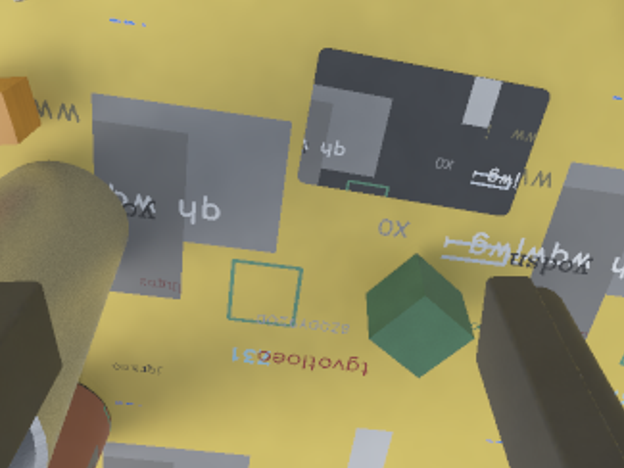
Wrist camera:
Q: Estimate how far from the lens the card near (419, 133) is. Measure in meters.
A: 0.227 m
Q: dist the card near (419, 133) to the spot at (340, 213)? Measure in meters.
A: 0.046 m
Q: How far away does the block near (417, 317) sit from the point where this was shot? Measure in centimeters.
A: 23.6 cm
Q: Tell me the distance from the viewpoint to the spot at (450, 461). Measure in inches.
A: 12.6 in
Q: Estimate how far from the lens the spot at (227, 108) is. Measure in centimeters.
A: 22.7 cm
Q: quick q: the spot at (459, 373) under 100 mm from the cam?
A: No
